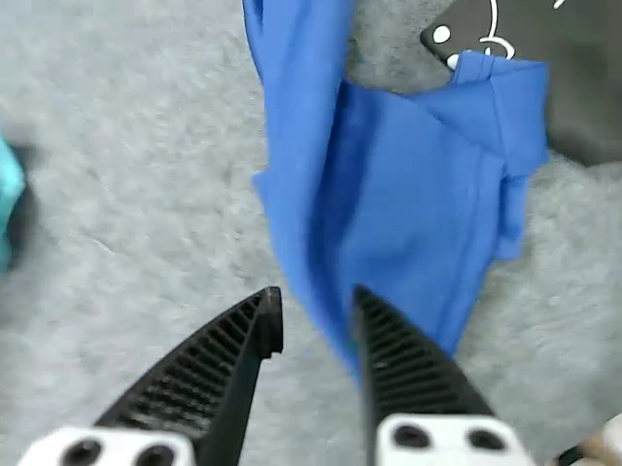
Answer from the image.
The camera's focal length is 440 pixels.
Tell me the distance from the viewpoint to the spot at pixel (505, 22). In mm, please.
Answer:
282mm
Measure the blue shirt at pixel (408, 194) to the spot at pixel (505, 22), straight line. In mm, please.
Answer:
132mm
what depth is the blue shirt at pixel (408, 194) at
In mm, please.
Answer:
256mm
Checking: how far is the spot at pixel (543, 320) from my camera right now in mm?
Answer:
254mm
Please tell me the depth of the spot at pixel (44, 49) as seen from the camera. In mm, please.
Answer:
315mm
